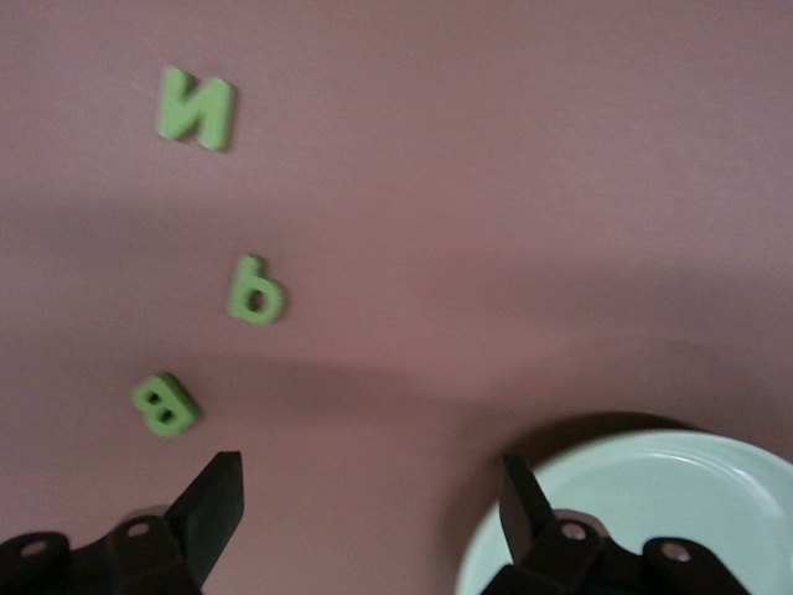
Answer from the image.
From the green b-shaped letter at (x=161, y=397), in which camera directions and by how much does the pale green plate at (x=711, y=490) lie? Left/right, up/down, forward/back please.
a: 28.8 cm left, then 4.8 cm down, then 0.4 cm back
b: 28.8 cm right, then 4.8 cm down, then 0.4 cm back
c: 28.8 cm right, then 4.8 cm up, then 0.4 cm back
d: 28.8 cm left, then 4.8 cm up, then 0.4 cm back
b
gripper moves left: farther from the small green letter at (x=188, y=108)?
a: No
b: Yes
a
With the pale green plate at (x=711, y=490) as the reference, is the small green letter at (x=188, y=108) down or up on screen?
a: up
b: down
a
